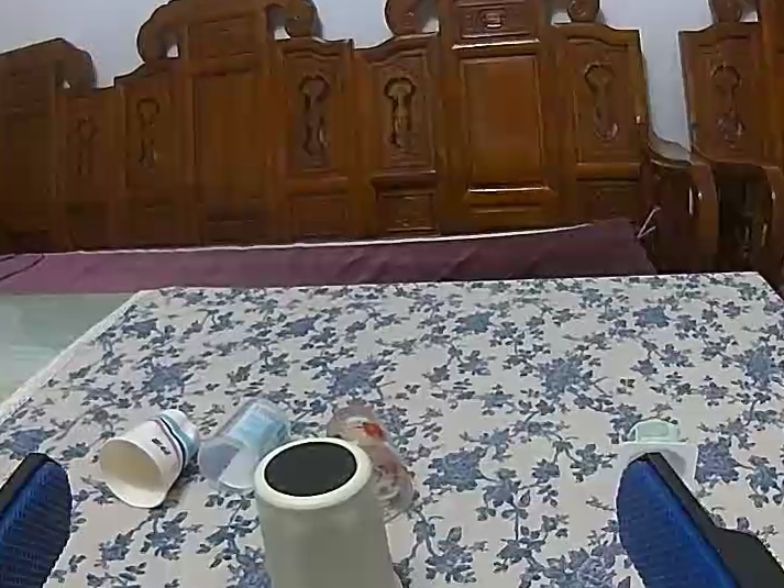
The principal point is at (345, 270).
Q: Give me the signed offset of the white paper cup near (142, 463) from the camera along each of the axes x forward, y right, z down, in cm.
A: (55.2, -17.4, 16.3)
